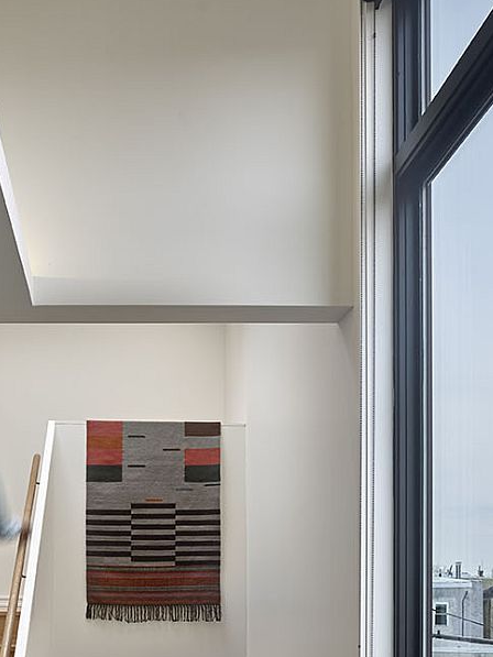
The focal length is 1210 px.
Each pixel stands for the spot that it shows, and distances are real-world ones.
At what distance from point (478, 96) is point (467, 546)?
1.10 meters

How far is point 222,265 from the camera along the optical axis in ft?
13.3

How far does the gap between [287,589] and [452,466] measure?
1.87 meters

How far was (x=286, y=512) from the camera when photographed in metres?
4.95

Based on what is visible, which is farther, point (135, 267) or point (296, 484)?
point (296, 484)

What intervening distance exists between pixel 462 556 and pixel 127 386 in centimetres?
453

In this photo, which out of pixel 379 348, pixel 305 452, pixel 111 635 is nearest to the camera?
pixel 379 348

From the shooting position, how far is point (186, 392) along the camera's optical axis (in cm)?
746

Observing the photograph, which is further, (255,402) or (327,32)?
(255,402)

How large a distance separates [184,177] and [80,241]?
0.41 m

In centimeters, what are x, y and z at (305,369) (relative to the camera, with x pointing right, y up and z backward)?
(23, -16, -478)

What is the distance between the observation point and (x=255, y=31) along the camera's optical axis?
427cm

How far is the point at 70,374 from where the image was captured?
24.4ft

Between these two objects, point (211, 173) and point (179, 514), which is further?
point (179, 514)

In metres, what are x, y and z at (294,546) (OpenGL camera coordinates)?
(0.19, -0.87, -4.83)

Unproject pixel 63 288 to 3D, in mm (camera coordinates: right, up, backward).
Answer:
(-602, 129, -3986)

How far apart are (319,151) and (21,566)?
252cm

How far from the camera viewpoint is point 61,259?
4.00 metres

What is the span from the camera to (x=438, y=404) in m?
3.41

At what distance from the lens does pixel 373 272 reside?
3888 mm

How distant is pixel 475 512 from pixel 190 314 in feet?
4.60

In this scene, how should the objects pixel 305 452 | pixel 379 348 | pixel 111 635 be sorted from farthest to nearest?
1. pixel 111 635
2. pixel 305 452
3. pixel 379 348

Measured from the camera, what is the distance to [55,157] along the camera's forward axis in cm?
408
